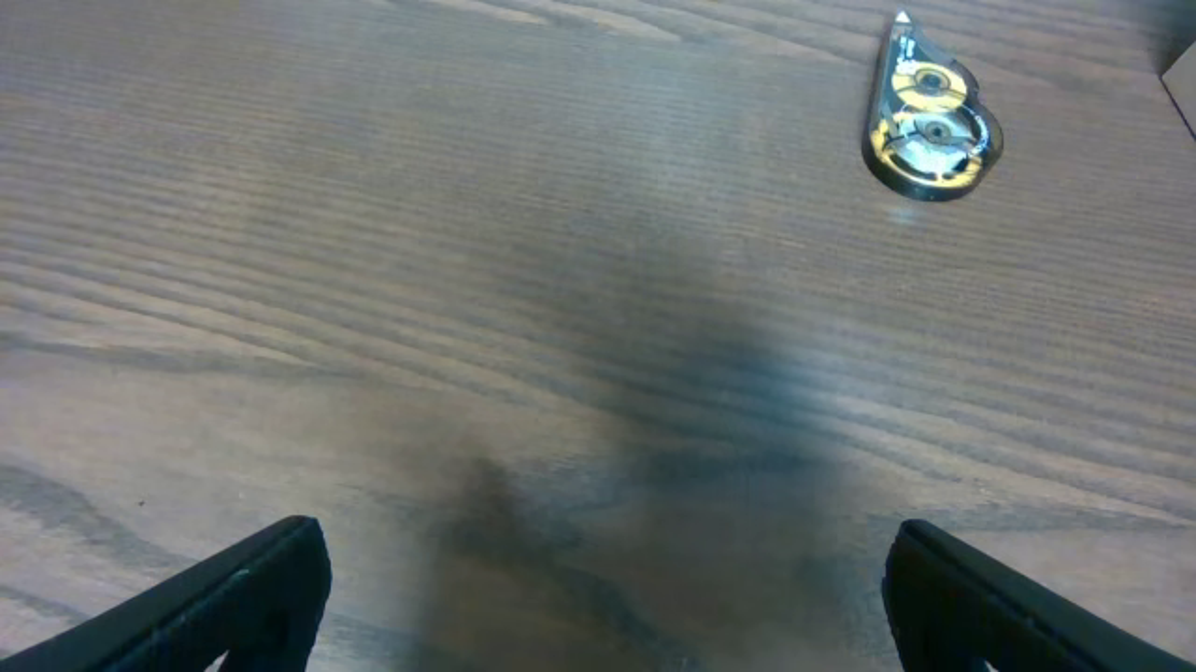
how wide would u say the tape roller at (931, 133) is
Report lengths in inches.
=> Somewhere near 2 in.
